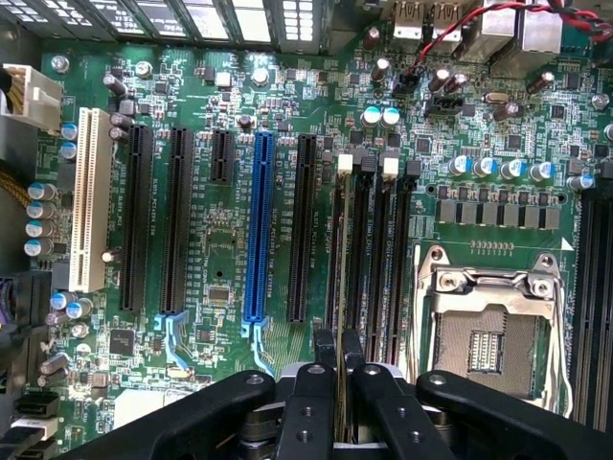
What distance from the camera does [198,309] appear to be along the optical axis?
18.8 cm

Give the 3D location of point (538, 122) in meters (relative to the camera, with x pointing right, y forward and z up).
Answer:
(0.117, 0.187, 0.056)

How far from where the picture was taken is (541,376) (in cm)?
18.7

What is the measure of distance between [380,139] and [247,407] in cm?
13.9

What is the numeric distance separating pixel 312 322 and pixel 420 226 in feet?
0.235

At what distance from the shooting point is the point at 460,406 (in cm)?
9.4

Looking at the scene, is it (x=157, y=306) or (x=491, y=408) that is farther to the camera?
(x=157, y=306)

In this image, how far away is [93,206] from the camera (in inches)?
6.87

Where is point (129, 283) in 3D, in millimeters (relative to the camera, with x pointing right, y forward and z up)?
(-86, 182, -24)

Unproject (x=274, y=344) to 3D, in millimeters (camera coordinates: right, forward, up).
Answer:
(-16, 188, -55)

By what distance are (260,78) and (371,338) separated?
0.459ft

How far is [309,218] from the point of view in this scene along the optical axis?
0.184 m

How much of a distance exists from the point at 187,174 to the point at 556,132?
185mm

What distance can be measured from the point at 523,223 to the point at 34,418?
0.257 metres

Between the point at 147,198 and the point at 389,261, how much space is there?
0.122 meters

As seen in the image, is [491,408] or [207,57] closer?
[491,408]

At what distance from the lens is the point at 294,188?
0.613ft

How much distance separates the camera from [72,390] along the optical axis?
7.41 inches

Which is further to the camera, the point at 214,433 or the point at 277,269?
the point at 277,269

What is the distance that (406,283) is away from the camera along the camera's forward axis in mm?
186

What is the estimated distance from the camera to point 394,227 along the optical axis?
186 mm
